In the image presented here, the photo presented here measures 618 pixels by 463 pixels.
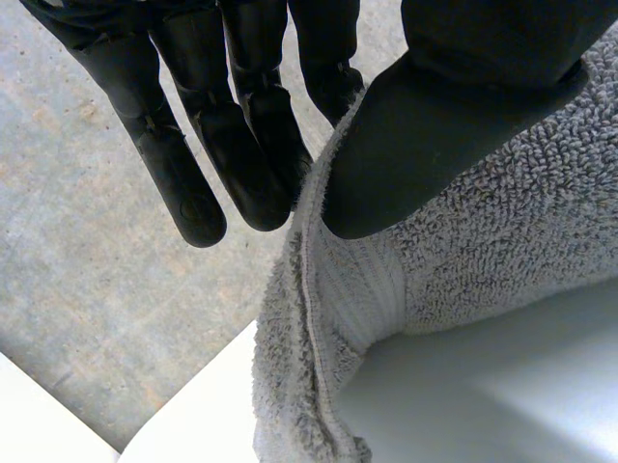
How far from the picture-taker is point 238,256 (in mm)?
619

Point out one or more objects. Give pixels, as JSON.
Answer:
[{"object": "towel", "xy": [483, 251]}]

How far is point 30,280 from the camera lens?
0.545m

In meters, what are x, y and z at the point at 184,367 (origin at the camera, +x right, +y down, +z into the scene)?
(-0.199, 0.213, 0.601)

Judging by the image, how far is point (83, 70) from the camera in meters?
0.555

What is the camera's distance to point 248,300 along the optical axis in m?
0.625

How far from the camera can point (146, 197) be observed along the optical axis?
58.1 cm

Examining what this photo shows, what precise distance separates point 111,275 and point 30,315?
122 millimetres

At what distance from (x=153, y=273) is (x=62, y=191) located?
0.176m

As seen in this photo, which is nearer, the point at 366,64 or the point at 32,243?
the point at 32,243

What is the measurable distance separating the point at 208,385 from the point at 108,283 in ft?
0.711

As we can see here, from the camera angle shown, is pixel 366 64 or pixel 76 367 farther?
pixel 366 64

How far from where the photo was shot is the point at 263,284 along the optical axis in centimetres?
63.0

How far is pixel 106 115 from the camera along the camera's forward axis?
0.564 m

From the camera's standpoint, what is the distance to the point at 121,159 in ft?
1.873

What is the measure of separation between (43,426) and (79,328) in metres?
0.132

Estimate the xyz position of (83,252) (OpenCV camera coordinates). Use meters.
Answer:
(-0.338, 0.026, 0.561)

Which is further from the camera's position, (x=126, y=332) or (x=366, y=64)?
(x=366, y=64)
